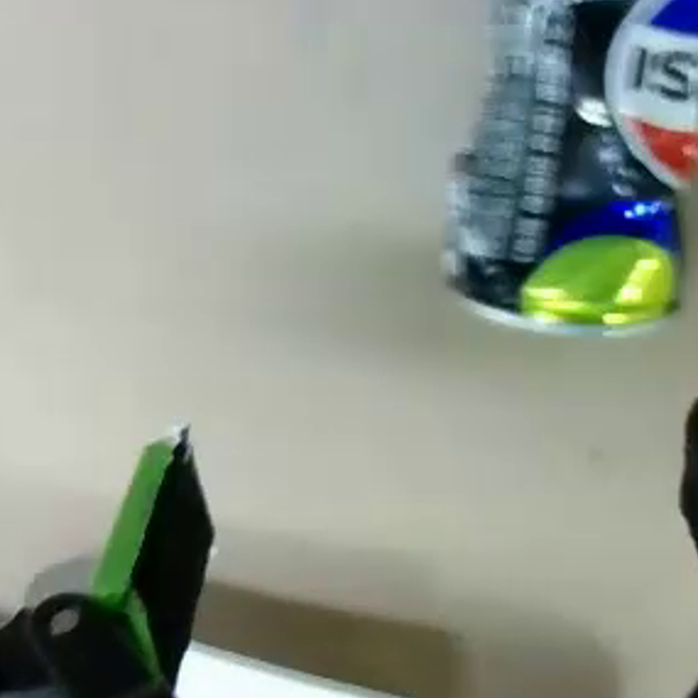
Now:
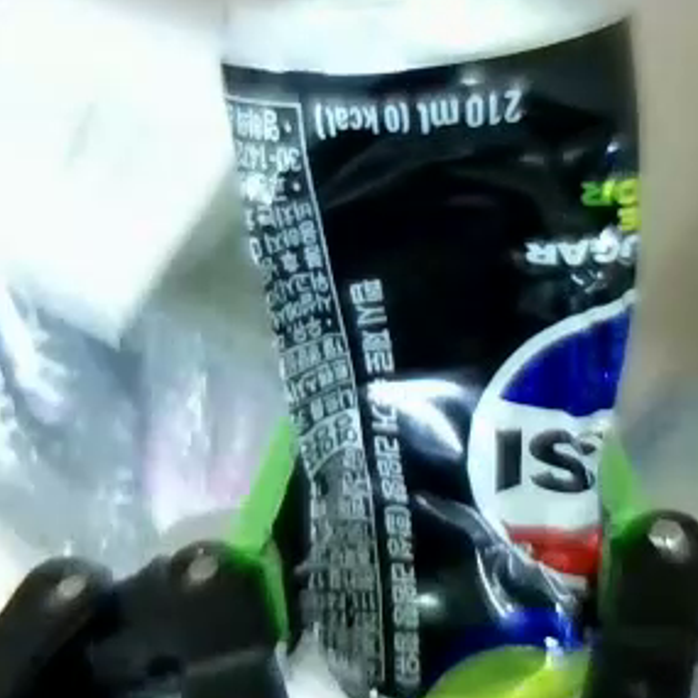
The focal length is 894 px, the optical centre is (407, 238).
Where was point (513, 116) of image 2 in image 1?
moved
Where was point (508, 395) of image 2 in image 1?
moved
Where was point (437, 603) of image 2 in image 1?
moved
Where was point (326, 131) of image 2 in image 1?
moved
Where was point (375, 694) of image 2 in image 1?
moved
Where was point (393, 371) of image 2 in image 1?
moved
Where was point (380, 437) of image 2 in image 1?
moved
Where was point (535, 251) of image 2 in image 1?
moved
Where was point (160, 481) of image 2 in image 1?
out of view
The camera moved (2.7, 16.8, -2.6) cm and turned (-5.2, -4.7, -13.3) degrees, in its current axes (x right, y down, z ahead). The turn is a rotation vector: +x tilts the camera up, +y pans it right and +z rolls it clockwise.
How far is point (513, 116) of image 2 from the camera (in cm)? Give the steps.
Match in image 1: it moved, so can't triangulate
Depth by eye ≈ 9.1 cm
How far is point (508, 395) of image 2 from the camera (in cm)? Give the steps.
Match in image 1: it moved, so can't triangulate
Depth by eye ≈ 10.2 cm
